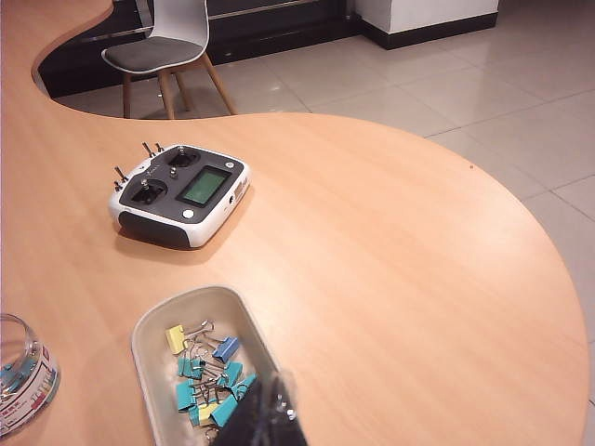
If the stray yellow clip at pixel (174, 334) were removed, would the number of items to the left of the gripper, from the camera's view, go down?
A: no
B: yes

B

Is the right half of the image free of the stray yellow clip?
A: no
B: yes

B

